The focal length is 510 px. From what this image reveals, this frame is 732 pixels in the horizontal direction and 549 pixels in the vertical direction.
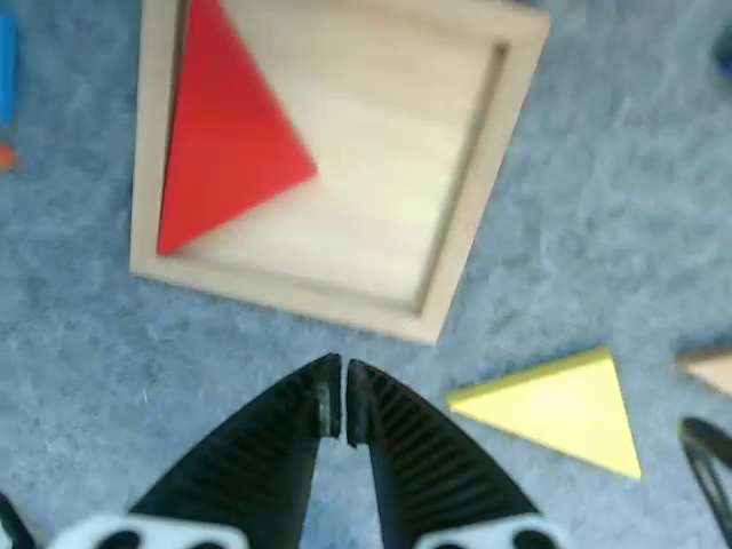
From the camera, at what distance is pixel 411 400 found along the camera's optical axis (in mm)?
110

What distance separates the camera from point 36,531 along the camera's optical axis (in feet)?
0.881

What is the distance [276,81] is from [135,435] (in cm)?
17.3

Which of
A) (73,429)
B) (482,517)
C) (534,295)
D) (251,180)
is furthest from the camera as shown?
(73,429)

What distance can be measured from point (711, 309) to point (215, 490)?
0.661ft

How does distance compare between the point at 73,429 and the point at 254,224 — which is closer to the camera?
the point at 254,224

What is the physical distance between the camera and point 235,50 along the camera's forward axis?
0.538 ft

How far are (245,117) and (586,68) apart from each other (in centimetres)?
11.4

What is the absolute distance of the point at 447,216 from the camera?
7.55 inches

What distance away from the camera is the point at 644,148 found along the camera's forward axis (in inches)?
7.15

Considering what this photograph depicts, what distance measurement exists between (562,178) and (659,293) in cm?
6.3

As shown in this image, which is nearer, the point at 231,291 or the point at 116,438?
the point at 231,291

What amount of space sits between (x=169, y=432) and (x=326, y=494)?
0.079 meters

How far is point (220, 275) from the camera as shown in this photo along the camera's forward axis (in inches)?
7.79

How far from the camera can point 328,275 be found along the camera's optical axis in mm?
204

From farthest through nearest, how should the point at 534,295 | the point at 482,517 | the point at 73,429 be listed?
the point at 73,429 → the point at 534,295 → the point at 482,517

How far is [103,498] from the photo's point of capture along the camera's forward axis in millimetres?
257

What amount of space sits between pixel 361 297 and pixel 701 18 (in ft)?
0.489

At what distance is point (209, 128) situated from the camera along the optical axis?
0.572 feet

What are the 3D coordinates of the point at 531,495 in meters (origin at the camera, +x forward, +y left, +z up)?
(0.249, -0.073, -0.106)

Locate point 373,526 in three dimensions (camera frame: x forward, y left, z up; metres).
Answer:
(0.256, 0.003, -0.124)

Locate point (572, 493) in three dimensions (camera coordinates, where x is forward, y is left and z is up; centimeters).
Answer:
(24.8, -9.2, -10.4)

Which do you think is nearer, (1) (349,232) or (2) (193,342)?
(1) (349,232)
